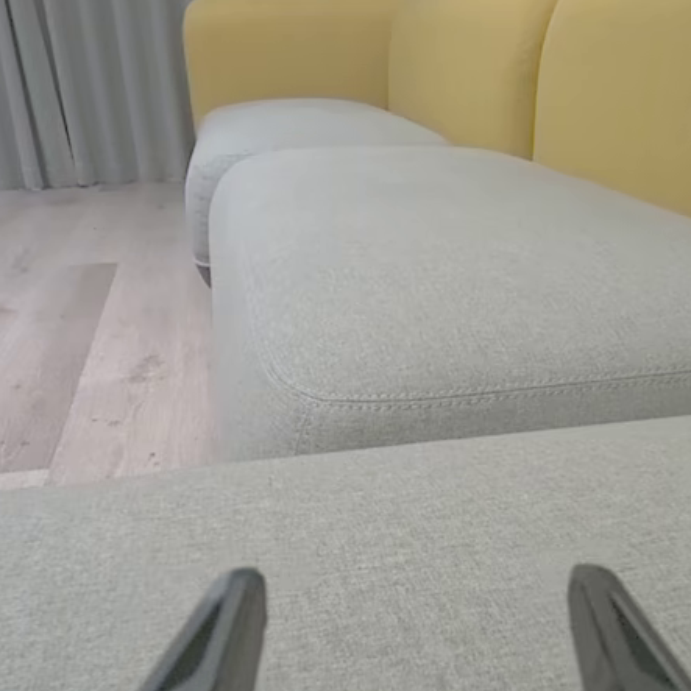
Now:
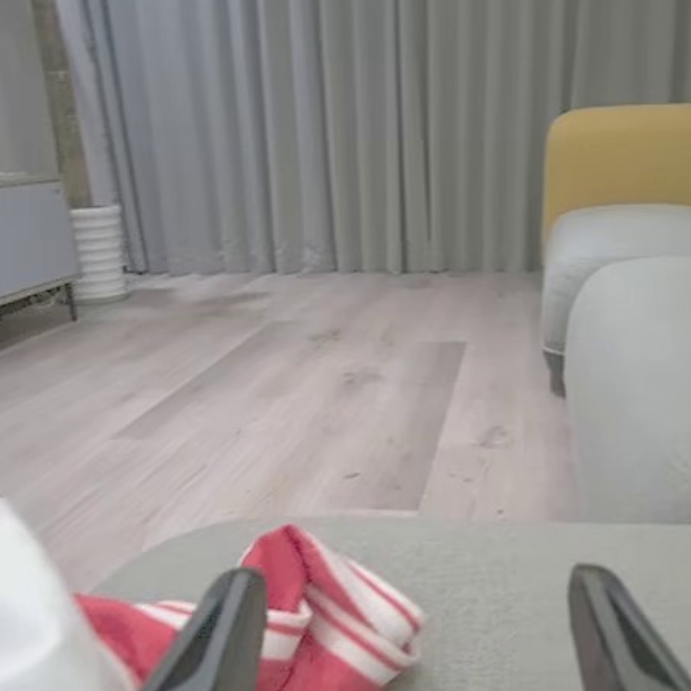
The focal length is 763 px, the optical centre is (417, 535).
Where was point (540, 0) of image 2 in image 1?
out of view
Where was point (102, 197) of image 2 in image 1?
out of view
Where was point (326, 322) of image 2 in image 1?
out of view
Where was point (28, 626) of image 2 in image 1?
out of view
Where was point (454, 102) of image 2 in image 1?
out of view
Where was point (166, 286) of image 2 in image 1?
out of view
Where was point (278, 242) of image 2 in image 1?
out of view
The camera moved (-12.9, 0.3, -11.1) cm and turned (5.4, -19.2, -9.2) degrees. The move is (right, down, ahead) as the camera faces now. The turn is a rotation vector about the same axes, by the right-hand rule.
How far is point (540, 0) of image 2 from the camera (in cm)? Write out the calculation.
Same point in image 1: out of view, so can't triangulate
Estimated depth ≈ 311.7 cm
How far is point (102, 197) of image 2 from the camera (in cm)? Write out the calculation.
Same point in image 1: out of view, so can't triangulate
Estimated depth ≈ 359.8 cm
